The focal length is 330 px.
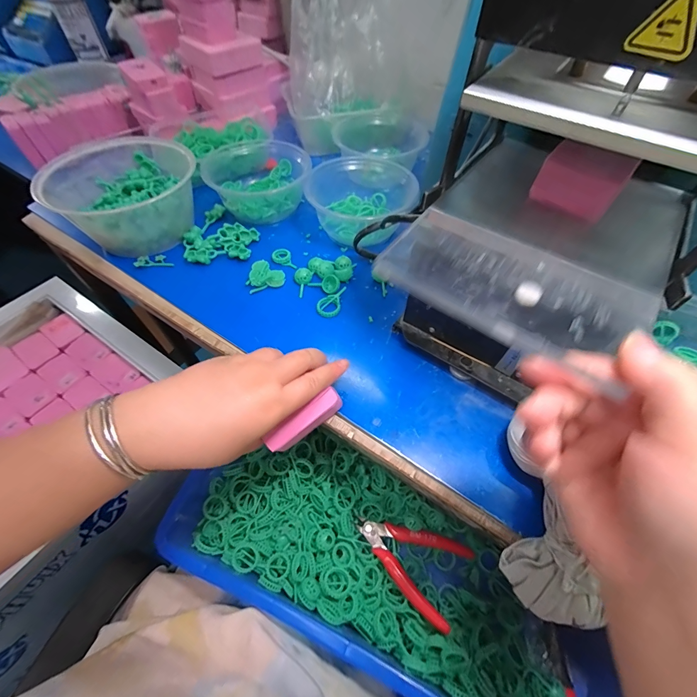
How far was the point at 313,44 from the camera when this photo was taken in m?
0.494

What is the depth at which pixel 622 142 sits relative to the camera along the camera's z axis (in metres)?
0.152

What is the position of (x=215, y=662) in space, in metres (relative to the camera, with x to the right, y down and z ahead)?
(-0.111, 0.262, 0.276)

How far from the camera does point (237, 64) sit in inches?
20.86

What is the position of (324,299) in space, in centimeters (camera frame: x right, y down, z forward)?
(-2.6, -5.4, 36.3)

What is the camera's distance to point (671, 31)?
0.395 ft

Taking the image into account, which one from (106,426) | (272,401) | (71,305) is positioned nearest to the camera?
(106,426)

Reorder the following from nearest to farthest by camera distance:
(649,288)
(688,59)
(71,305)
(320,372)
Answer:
(688,59)
(649,288)
(320,372)
(71,305)

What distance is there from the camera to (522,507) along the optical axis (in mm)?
251

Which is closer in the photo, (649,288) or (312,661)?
(649,288)

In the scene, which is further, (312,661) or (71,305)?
(71,305)

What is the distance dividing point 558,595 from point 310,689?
20.0cm

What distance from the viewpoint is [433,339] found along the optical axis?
1.066 feet

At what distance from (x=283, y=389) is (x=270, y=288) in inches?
6.56

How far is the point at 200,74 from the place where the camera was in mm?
574

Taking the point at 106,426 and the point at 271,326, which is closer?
the point at 106,426

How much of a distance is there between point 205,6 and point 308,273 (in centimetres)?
44.9

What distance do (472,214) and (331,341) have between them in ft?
0.579

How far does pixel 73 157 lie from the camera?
15.71 inches

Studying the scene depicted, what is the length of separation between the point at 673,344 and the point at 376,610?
0.381 m

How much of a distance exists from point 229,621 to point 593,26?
0.453 metres

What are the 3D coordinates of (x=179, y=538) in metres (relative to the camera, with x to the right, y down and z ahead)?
(-0.174, 0.196, 0.340)

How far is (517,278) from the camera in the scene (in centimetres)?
18.1
